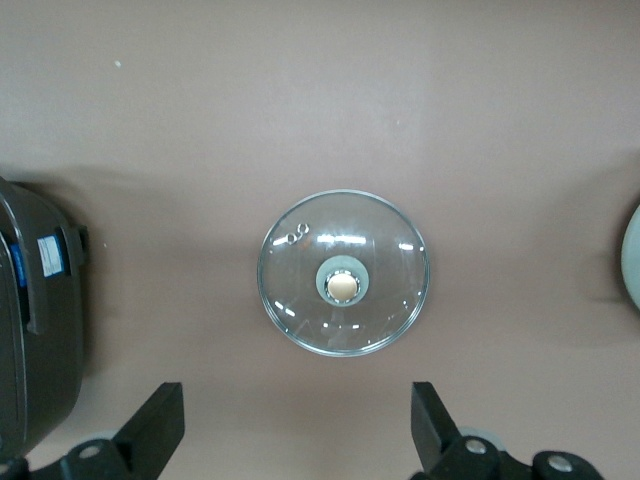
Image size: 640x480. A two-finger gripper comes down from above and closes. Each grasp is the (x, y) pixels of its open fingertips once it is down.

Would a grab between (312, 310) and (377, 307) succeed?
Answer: No

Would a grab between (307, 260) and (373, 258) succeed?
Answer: No

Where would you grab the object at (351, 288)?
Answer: [[309, 282], [375, 277]]

